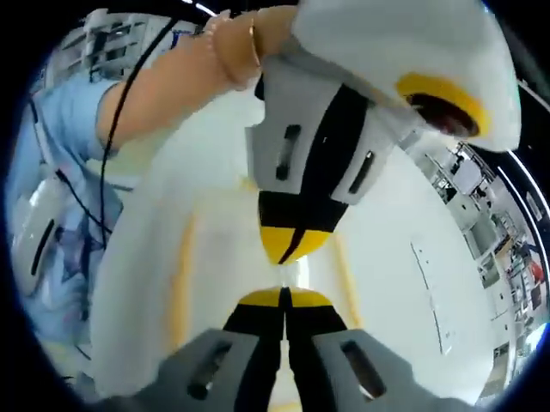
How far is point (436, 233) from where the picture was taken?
~44.6 centimetres
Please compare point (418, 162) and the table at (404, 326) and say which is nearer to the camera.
the table at (404, 326)
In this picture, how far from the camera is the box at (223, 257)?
~20.6 centimetres
